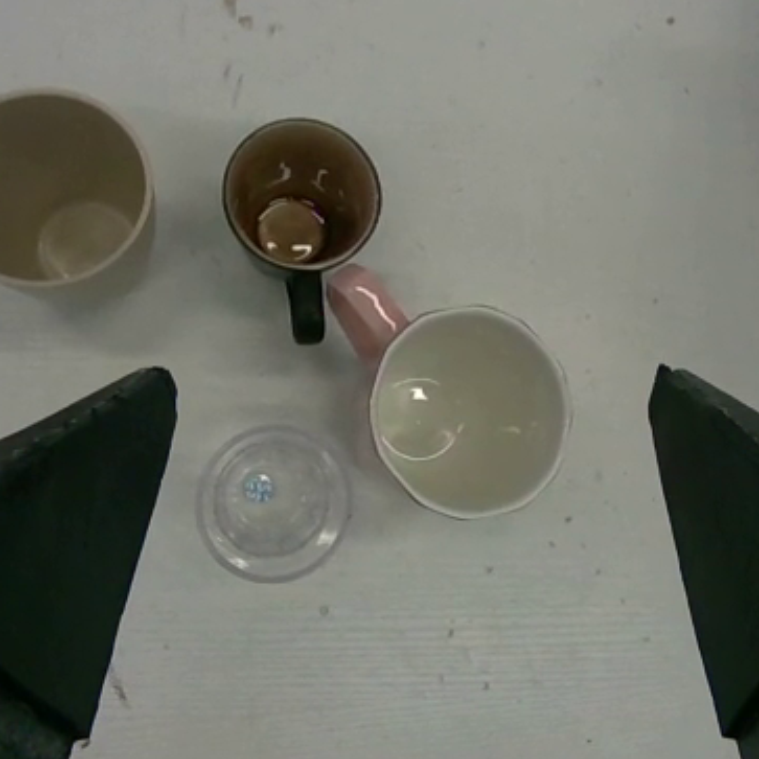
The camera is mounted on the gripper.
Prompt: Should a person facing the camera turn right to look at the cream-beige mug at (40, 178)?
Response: yes

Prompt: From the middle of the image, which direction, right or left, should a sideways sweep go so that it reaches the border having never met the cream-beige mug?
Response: right

